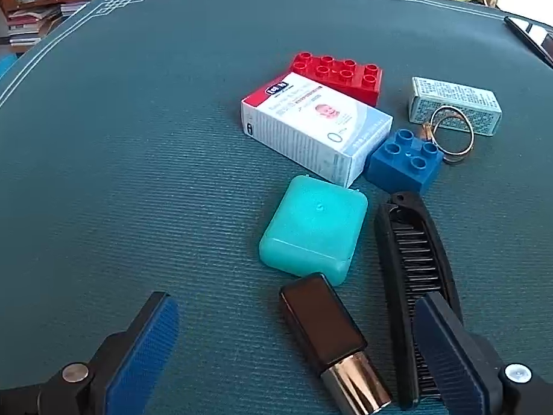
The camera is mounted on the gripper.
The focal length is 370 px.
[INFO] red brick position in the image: (x=339, y=75)
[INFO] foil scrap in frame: No
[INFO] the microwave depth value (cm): No microwave visible
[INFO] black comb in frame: Yes
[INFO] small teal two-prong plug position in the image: No small teal two-prong plug visible
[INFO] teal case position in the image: (x=315, y=228)
